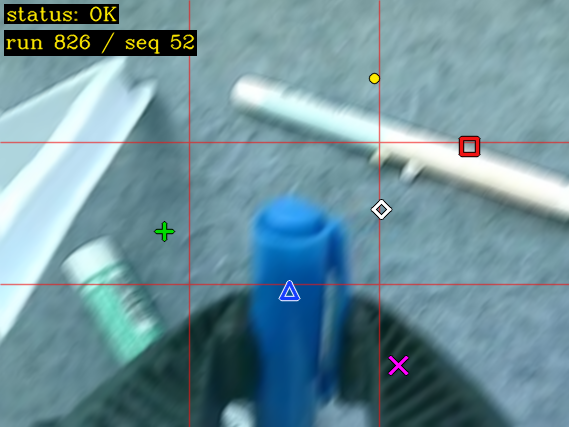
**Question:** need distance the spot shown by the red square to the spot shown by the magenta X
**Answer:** Looks like 6.2 in.

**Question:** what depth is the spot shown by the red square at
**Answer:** Around 9.9 in.

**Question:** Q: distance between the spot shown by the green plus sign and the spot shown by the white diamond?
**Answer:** I'd say 3.6 in.

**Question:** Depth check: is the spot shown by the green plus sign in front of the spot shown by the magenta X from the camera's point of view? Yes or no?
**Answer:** no

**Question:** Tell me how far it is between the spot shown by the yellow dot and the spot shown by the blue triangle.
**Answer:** Roughly 6.5 in.

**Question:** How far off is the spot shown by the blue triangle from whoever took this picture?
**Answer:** Looks like 4.5 in.

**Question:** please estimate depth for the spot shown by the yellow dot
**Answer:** Close to 10.3 in.

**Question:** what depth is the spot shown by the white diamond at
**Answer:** The depth is 10.3 in.

